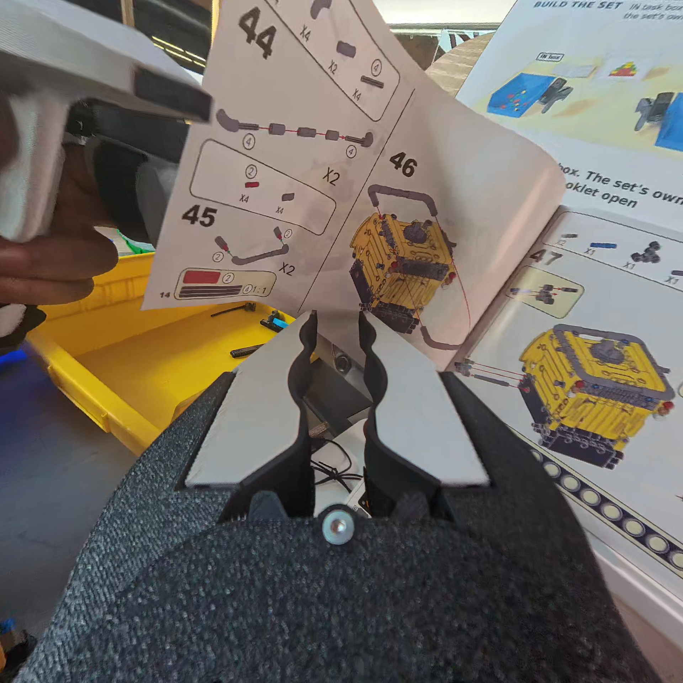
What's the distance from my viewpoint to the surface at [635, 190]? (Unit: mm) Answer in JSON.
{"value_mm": 134}

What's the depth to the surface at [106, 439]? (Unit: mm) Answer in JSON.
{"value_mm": 265}

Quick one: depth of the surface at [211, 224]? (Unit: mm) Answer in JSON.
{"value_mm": 109}

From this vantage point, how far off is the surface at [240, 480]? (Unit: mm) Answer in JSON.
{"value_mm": 63}

